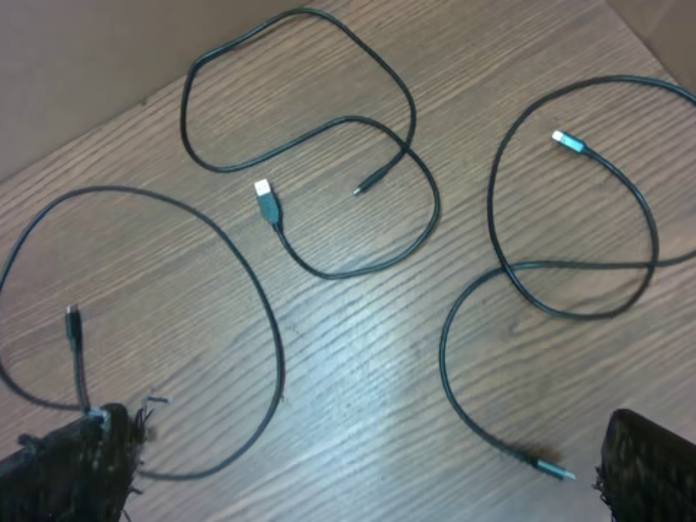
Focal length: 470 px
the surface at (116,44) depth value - 42.0 cm
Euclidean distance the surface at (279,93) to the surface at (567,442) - 40.6 cm
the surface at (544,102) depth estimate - 42.2 cm
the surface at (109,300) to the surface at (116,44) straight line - 22.8 cm
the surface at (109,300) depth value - 44.5 cm
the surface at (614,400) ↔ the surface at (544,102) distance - 26.9 cm
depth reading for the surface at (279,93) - 46.3 cm
